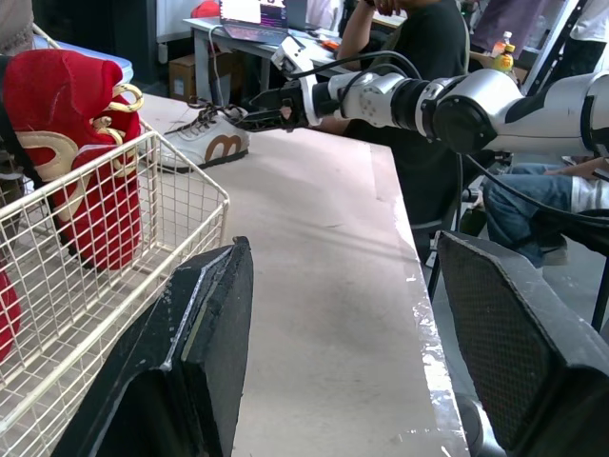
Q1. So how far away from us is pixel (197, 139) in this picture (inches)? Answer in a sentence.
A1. The distance between the camera and pixel (197, 139) comes out to 20.7in.

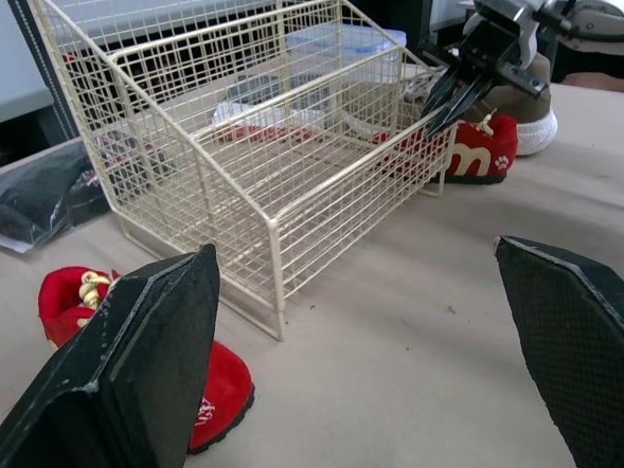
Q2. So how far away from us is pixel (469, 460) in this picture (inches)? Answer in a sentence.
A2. The distance between the camera and pixel (469, 460) comes out to 9.0in.

